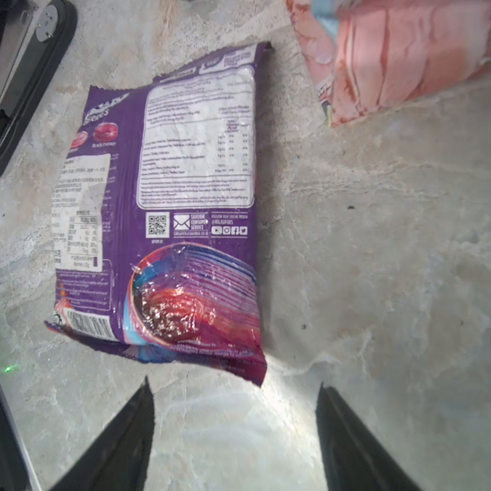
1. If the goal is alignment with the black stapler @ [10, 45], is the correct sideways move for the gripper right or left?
left
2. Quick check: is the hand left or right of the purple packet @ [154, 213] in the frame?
right
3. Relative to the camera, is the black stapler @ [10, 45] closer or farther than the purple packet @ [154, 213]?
farther
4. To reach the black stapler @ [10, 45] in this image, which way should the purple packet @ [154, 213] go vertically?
up
